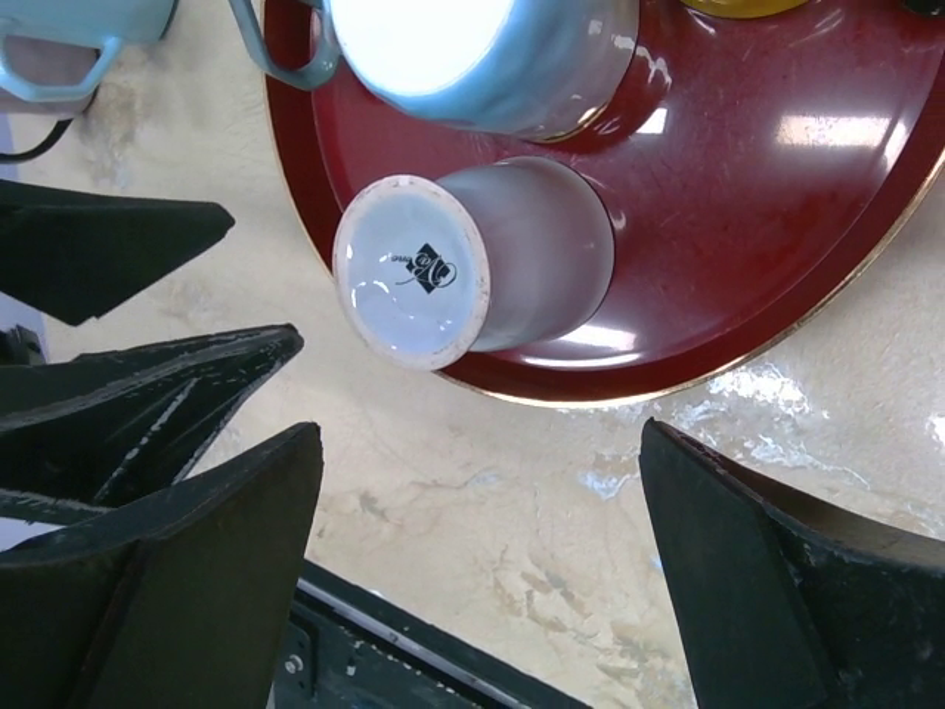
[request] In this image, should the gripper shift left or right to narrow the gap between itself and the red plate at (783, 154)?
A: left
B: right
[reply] B
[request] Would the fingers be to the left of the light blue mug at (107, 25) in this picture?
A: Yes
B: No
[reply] B
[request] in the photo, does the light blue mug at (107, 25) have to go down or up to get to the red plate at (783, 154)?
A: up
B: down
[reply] B
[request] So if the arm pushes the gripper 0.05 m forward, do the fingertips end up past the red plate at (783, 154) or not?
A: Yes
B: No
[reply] B
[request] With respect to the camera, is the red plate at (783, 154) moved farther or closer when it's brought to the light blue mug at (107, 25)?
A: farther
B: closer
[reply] A
